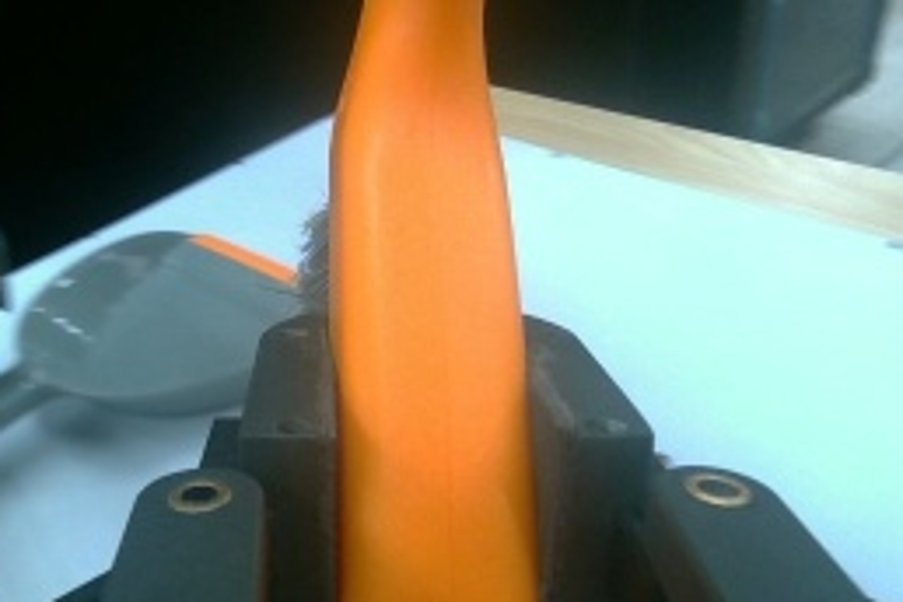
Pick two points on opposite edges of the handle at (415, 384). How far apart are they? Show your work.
Physical size: about 2.1 cm
Edges: (338, 386), (527, 383)
Size in the image = sqrt((527 - 338)^2 + (386 - 383)^2) = 189 px
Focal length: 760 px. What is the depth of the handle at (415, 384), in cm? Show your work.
Distance from the camera = focal length * physical size / size in the image = 760 * 2.1 / 189 = 8.4 cm
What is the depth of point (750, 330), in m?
0.327
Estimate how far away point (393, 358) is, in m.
0.082
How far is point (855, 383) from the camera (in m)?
0.293
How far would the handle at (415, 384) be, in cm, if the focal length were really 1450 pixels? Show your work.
Distance from the camera = focal length * physical size / size in the image = 1450 * 2.1 / 189 = 16.1 cm
